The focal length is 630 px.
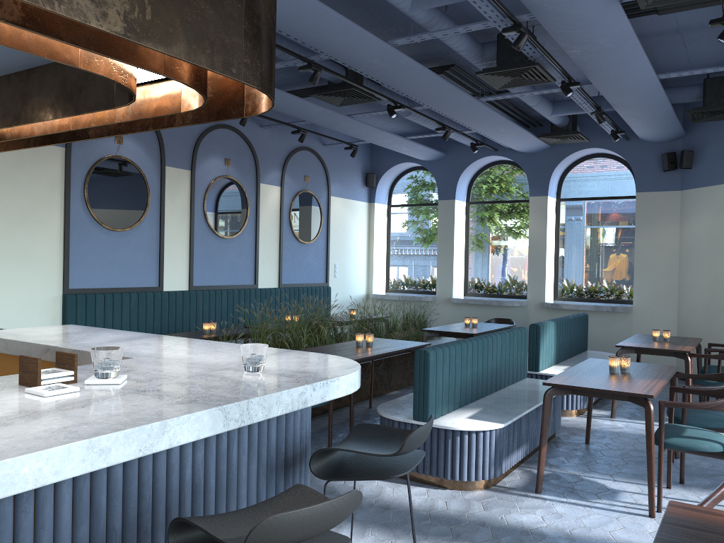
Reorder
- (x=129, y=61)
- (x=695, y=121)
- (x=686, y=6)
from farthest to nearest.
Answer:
1. (x=695, y=121)
2. (x=686, y=6)
3. (x=129, y=61)

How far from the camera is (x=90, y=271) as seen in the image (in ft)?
22.4

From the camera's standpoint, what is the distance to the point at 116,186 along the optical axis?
7.07m

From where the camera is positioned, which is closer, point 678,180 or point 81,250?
point 81,250

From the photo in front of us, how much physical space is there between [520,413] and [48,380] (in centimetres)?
345

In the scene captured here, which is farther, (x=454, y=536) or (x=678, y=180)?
(x=678, y=180)

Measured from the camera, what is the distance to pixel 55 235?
648 cm

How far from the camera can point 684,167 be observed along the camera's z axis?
342 inches

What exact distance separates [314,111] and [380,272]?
4.67m

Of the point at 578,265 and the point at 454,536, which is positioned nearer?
the point at 454,536

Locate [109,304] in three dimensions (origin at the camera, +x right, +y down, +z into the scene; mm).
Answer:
(-2802, 365, 6952)

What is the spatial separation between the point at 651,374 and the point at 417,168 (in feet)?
25.0

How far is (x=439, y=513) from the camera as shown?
387cm

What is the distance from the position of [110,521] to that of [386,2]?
16.6 feet

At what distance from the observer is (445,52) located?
6961mm

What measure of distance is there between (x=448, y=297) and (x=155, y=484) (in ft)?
30.0

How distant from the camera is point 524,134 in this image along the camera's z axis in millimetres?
8944

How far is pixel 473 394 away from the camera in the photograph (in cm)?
498

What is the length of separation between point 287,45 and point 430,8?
1638 mm

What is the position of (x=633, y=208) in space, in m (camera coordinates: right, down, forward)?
(4.22, -0.97, 9.73)

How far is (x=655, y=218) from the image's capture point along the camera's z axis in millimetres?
9117

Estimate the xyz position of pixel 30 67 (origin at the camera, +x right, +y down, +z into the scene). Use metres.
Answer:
(-1.66, -1.02, 3.13)

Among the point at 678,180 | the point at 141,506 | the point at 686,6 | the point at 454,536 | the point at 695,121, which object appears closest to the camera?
the point at 141,506
